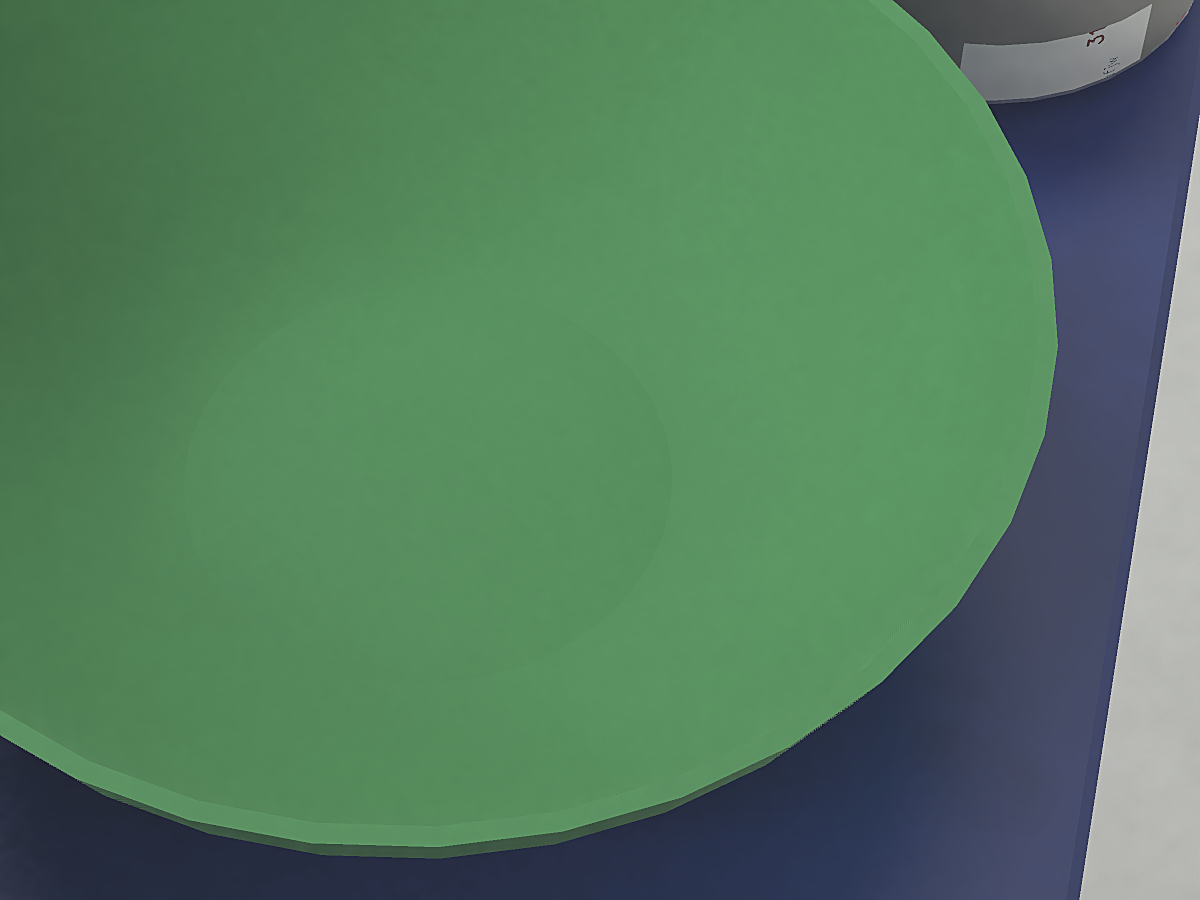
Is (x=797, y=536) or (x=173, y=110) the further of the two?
(x=173, y=110)

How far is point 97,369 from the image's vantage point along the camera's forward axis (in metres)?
0.496

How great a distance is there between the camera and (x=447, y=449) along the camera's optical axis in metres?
0.494

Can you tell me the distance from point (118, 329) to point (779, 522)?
11.1 cm

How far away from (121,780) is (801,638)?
10.6 cm

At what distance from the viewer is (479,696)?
1.531 ft

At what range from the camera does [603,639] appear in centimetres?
47.3

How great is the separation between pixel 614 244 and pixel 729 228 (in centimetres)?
2.0

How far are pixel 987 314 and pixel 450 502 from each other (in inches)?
3.48

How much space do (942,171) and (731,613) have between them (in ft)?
0.247

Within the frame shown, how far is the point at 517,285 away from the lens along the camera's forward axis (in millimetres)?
513

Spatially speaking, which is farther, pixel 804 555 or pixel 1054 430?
pixel 1054 430

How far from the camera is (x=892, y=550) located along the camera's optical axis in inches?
17.98

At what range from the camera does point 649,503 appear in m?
0.488

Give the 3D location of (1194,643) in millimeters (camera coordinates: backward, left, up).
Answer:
(-1593, -302, -98)

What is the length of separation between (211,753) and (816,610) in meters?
0.090

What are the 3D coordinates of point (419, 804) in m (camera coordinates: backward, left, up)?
(-0.441, 0.025, -0.050)

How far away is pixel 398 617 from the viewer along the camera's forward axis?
475 mm

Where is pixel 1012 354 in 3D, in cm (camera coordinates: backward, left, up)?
(-45.4, -6.0, 1.4)

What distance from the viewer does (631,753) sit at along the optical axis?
1.467ft
